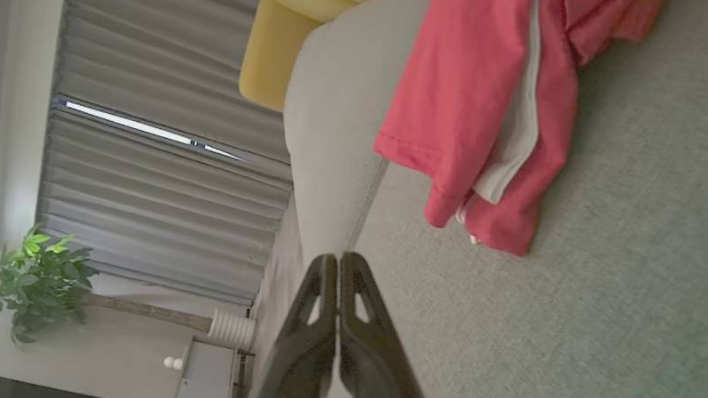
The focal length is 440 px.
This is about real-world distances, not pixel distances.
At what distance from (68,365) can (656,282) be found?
355.8 centimetres

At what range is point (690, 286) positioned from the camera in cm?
13.3

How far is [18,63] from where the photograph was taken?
3.20m

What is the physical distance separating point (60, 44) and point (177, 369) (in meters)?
2.62

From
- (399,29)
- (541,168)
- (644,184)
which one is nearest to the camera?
(644,184)

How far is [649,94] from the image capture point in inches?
6.62

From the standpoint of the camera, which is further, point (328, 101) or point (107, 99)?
point (107, 99)

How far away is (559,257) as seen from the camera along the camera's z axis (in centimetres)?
18.0

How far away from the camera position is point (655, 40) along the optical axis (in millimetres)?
173

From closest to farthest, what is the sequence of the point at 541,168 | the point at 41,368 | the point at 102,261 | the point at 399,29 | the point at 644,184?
the point at 644,184 < the point at 541,168 < the point at 399,29 < the point at 41,368 < the point at 102,261

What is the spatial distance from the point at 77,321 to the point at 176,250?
39.77 inches

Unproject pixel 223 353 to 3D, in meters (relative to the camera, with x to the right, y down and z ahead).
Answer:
(-0.940, 1.113, 3.049)

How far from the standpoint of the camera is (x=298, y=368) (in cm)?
6.9

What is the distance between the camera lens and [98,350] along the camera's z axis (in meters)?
3.04

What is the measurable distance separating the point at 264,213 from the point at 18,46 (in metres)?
2.25

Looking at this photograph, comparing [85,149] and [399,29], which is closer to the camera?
[399,29]

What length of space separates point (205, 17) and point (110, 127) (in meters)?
1.18

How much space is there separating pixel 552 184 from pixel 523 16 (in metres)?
0.07

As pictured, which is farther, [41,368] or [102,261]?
[102,261]

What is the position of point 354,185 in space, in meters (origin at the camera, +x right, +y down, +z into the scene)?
(0.001, -0.019, 0.636)

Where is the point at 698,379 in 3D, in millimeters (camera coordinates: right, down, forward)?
(98, 51, 123)

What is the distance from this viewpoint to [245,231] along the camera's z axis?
398.8 cm

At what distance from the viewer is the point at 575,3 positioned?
0.17 metres
